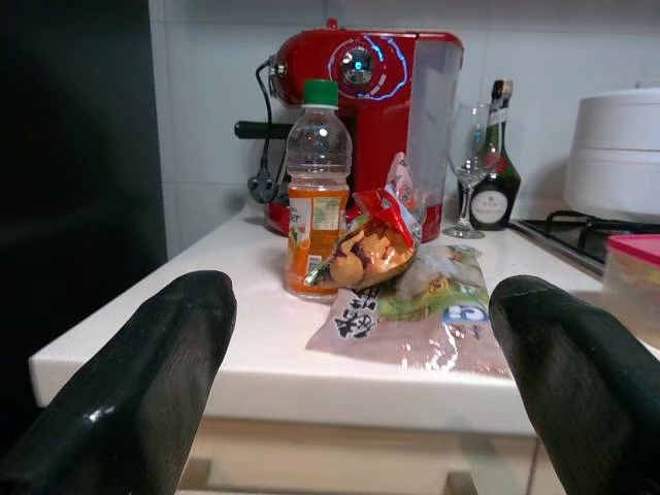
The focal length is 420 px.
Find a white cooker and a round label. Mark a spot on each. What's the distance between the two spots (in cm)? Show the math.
White cooker: pixel (613, 174), depth: about 58.7 cm
Round label: pixel (489, 205), depth: about 70.7 cm
Gap in the image plane: about 13.4 cm
Depth gap = 70.7 - 58.7 = 12.0 cm
Total distance = sqrt(gap in the image plane^2 + depth gap^2) = sqrt(13.4^2 + 12.0^2) = 18.0 cm
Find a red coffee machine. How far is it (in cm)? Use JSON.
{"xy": [395, 76], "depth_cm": 55.5}
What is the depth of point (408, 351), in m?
0.293
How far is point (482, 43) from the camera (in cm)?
75.2
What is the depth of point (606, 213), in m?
0.601
